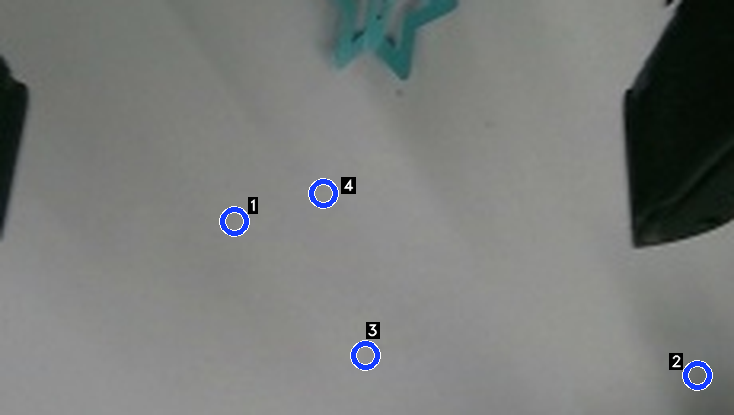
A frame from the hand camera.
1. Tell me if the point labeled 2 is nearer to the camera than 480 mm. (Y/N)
Y
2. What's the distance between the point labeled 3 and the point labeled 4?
53 mm
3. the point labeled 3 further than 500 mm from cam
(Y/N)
N
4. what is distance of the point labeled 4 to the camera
164 mm
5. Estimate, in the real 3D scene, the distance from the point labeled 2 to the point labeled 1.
152 mm
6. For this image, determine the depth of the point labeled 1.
165 mm
